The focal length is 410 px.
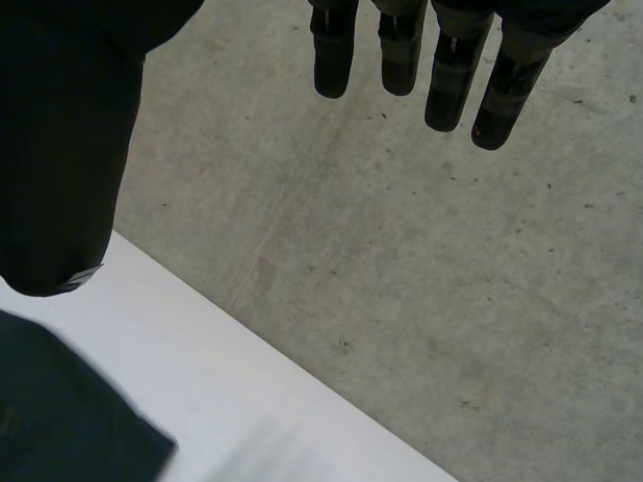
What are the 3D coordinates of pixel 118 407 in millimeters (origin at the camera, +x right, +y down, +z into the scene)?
(-197, 162, 393)

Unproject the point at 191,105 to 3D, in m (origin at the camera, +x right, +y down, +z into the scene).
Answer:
(-0.238, -0.249, 0.749)

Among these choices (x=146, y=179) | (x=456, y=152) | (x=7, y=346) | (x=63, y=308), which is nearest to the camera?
(x=7, y=346)

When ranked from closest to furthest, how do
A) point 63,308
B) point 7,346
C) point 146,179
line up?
point 7,346
point 63,308
point 146,179

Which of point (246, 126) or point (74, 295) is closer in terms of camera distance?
point (74, 295)

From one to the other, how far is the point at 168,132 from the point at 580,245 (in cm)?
70.9

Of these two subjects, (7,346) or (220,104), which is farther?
(220,104)

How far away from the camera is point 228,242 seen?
73.1 cm

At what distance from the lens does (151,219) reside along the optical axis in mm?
778

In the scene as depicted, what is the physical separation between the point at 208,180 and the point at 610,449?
74.4cm

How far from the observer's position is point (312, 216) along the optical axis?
0.686 metres

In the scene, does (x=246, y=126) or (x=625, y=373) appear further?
(x=246, y=126)

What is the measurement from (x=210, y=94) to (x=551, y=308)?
0.659m

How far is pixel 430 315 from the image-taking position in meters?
0.633

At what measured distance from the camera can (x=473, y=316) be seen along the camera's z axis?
615 millimetres

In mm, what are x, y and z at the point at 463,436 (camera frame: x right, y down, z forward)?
(216, 297, 621)

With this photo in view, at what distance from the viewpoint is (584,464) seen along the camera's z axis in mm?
575

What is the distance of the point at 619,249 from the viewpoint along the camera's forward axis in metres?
0.560

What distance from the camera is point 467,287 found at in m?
0.617

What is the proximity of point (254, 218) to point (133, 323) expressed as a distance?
0.266 m

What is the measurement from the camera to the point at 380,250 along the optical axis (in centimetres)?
65.4

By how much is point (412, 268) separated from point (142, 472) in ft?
1.459

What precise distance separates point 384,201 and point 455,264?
0.477 ft
